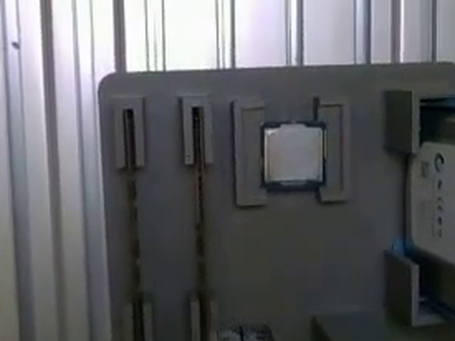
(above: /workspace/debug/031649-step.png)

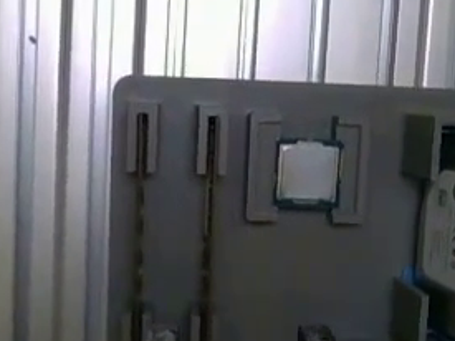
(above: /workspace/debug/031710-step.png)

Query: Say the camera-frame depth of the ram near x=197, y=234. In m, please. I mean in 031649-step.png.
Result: About 0.368 m
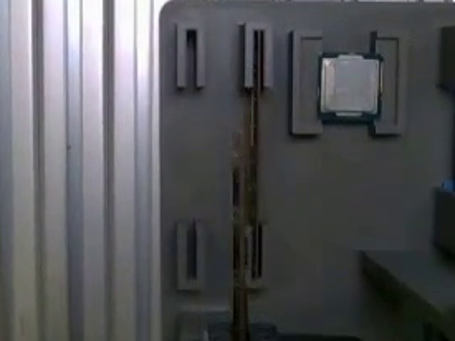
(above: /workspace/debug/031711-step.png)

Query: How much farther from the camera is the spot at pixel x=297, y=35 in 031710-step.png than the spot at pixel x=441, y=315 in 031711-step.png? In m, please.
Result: 0.081 m
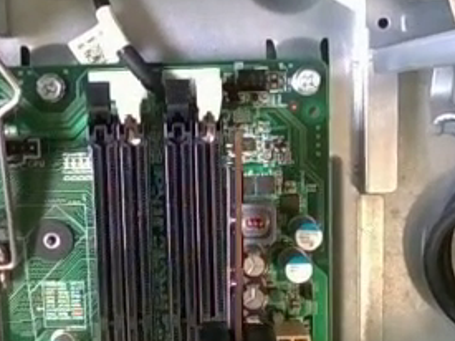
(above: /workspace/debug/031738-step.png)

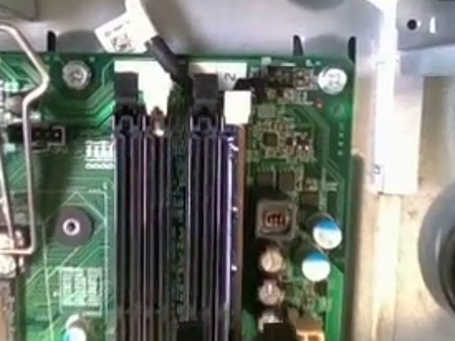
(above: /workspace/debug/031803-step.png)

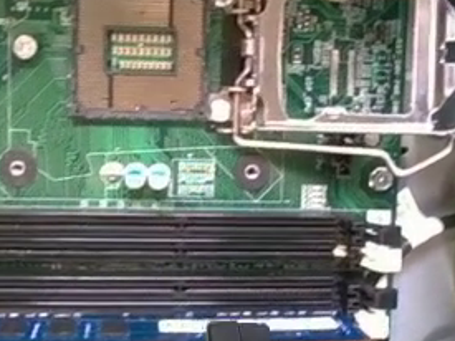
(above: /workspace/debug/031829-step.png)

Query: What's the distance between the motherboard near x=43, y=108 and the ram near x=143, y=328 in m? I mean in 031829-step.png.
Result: About 0.075 m
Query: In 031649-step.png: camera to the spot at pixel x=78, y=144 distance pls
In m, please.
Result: About 0.362 m
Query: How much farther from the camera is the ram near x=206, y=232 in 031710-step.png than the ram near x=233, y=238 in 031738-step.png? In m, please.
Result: 0.171 m
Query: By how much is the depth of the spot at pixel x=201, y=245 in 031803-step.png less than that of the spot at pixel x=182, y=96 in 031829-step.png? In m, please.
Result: 0.027 m
